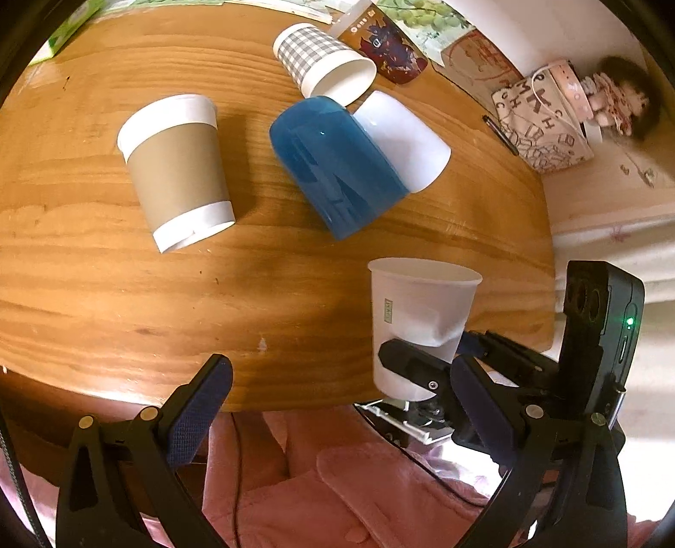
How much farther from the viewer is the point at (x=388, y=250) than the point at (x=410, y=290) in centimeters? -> 9.7 cm
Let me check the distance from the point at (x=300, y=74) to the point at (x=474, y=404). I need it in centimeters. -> 24.5 cm
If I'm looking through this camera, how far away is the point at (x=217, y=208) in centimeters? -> 13.0 cm
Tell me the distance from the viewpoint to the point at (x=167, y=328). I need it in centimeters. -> 15.3 cm
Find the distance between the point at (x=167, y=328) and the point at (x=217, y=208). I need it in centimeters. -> 9.3 cm
